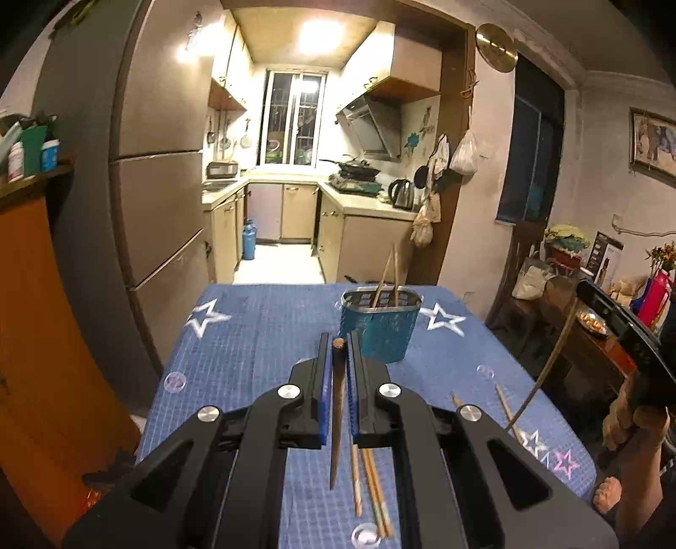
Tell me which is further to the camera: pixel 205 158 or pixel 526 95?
pixel 205 158

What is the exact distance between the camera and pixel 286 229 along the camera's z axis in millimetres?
2946

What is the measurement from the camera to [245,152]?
9.193ft

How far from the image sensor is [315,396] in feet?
0.265

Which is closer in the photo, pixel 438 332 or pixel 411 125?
pixel 438 332

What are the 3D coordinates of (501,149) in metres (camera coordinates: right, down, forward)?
(0.989, -0.798, 1.221)

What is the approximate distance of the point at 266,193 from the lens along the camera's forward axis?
2.702 m

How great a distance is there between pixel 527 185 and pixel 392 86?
1.206 metres

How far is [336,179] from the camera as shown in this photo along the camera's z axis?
2173 mm

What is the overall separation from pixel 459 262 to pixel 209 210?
61.55 inches

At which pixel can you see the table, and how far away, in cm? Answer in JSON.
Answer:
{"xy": [262, 338], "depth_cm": 52.5}

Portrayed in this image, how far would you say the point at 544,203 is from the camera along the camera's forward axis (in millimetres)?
1613

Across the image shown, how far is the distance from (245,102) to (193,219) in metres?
2.300

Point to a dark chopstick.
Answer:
(337, 418)

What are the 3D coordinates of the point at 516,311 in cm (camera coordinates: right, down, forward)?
(124.1, 22.5, 151.0)

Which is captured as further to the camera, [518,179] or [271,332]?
[518,179]

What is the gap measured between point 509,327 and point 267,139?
3350 mm

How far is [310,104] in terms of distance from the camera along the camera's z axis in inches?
109.83

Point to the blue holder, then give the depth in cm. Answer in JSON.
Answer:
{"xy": [380, 327], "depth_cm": 44.4}

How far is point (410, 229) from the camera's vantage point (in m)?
1.666
